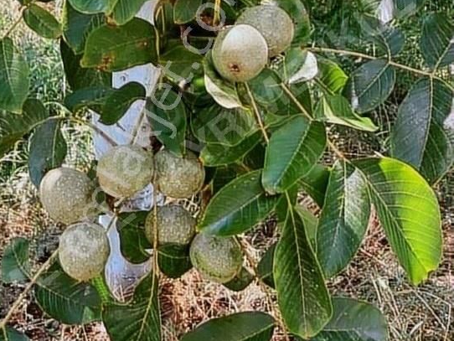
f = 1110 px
1. What depth would a depth sensor at the camera report for the green leaf at (300, 280), in centimetres?
88.1 centimetres
2. Does the camera see the point at (434, 121) from a shorter distance than the cluster of green walnuts?
no
3. What's the depth to the green walnut fruit at (84, 251), in centimetres?
93.0 centimetres
4. Tell me the distance from the camera to the point at (425, 116). (in centimetres)
106.4 centimetres
